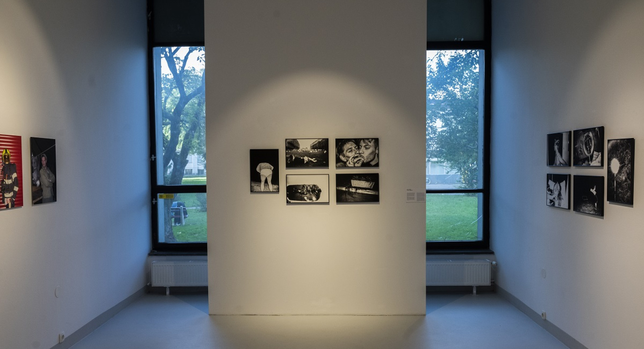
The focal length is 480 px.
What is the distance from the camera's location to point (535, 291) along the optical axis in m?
5.26

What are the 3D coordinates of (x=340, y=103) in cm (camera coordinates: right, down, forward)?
(21, -83, 556)

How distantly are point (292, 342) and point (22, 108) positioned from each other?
322 centimetres

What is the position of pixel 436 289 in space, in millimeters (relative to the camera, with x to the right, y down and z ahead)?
(1564, 1564, 6508)

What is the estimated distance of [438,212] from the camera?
22.0 ft

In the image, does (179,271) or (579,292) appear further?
(179,271)

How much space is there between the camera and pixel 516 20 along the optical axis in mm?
5836

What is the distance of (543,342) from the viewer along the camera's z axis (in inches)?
184

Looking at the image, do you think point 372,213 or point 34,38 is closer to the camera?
point 34,38

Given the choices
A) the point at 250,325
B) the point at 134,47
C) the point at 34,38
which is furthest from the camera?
the point at 134,47

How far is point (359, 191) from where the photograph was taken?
555cm

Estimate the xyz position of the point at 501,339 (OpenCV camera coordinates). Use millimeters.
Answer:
(1794, 1650, 4762)

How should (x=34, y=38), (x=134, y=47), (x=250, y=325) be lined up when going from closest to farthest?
1. (x=34, y=38)
2. (x=250, y=325)
3. (x=134, y=47)

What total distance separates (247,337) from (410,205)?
2.31 m

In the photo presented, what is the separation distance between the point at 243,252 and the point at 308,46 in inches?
99.3

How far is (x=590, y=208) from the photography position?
4.19 m

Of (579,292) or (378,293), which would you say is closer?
(579,292)

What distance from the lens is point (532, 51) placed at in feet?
17.7

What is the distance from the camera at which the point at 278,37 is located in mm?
5531

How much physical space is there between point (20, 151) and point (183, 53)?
3222 mm

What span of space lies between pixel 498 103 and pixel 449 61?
90 centimetres

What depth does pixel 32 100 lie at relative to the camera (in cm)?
414

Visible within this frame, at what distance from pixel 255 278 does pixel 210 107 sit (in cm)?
208
